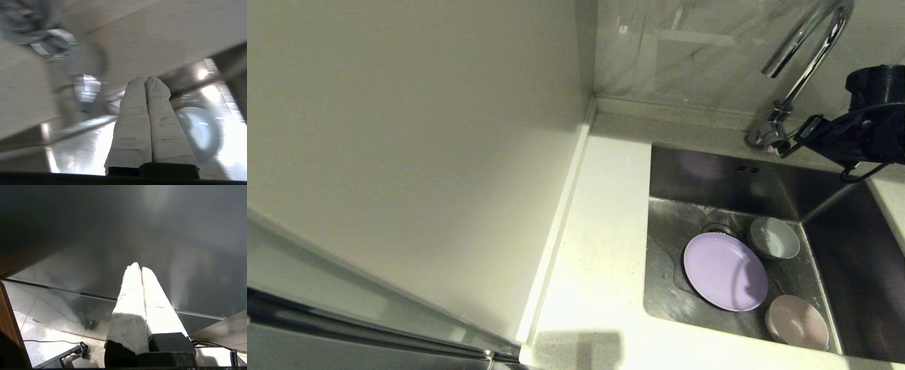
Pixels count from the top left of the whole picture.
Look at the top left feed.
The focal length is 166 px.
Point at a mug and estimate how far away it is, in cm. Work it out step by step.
Position in the image: (199, 128)
Endpoints: (190, 106), (213, 155)
Span in pixels = √((213 − 190)² + (155 − 106)²) = 54 px
Physical span ≈ 11.4 cm
Depth = focal length × physical span ÷ span in pixels = 166 × 11.4 ÷ 54 = 35.0 cm
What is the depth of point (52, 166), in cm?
41.3
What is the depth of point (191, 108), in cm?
37.0
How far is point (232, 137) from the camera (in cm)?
35.3
